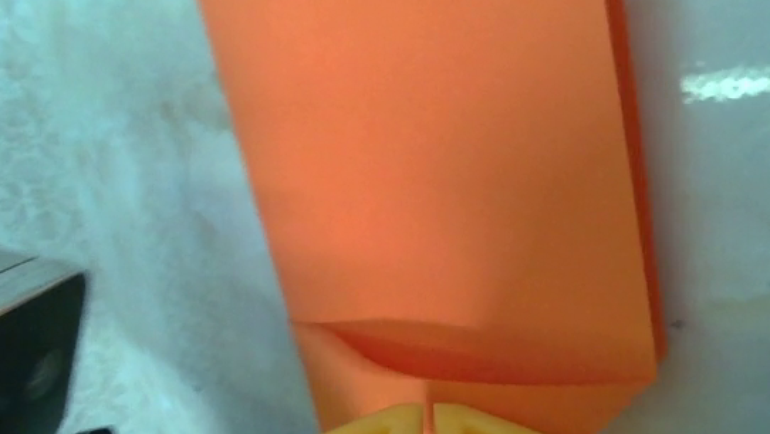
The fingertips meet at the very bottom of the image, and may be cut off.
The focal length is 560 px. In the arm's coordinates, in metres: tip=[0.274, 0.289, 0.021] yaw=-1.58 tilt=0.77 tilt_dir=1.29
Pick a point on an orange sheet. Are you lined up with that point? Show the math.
Orange sheet: at (408, 23)
Spot straight below the gripper: (483, 393)
Gap right in the picture ≈ -0.011 m
Gap up in the picture ≈ 0.065 m
Picture right, in the arm's axes = (cos(yaw), sin(yaw)) = (cos(-1.58), sin(-1.58)) = (-0.009, -1.000)
Picture up, in the arm's axes = (-sin(yaw), cos(yaw)) = (1.000, -0.009)
Move = gap right × picture right + gap up × picture up = -0.011 × (-0.009, -1.000) + 0.065 × (1.000, -0.009) = (0.065, 0.010) m
Target = tip + move = (0.274, 0.289) + (0.065, 0.010) = (0.339, 0.299) m
Length of the move = √(0.065² + 0.010²) = 0.066 m
Lined up (within 0.02 m)? 0.066 ≥ 0.02, so no
